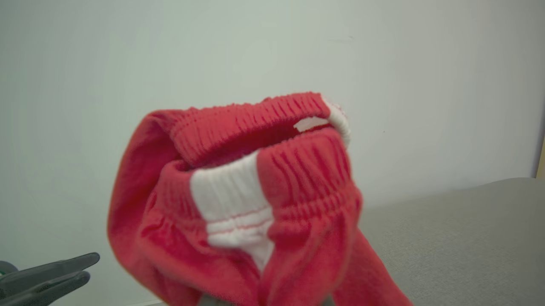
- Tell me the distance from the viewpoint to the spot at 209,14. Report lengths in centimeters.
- About 53.2 centimeters.
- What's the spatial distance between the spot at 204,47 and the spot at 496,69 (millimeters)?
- About 990 millimeters.
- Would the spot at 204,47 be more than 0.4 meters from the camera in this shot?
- Yes.
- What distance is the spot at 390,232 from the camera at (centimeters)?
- About 45.7 centimeters.
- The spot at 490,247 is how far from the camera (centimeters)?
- About 36.1 centimeters.
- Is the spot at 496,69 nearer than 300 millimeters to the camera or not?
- No.
